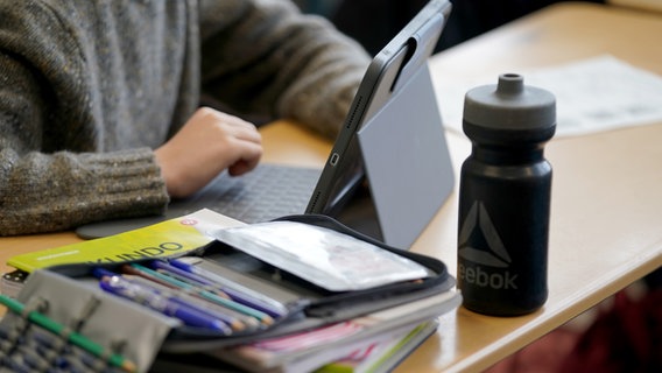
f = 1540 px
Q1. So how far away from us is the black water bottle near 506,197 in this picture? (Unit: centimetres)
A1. 120.7

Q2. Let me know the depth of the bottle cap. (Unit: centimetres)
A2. 118.3

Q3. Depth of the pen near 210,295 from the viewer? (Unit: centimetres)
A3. 113.4

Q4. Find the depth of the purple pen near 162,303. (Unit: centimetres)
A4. 111.8

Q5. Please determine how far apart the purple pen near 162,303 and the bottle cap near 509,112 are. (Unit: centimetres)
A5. 30.2

